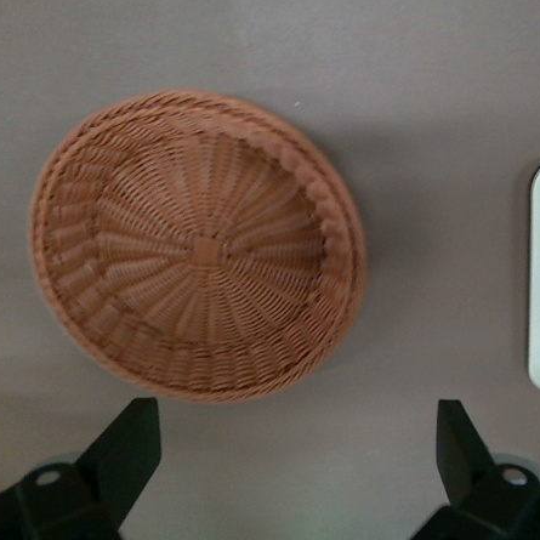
From the wrist camera view, is the basket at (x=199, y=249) on the gripper's left side? Answer in JSON. Answer: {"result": true}
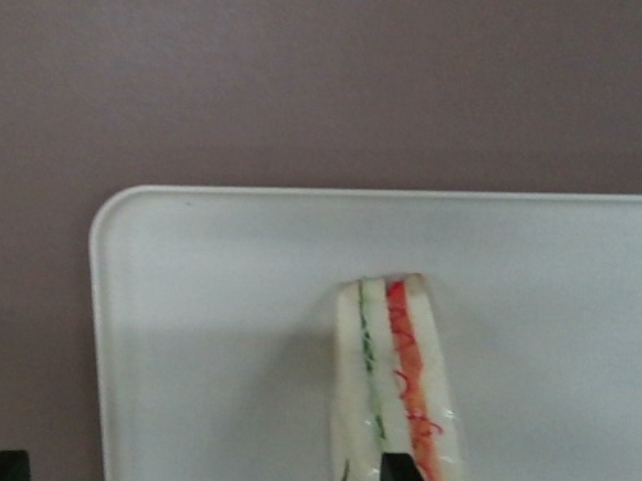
From the wrist camera view, is the sandwich at (x=395, y=406) on the gripper's left side? Answer in JSON. Answer: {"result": false}
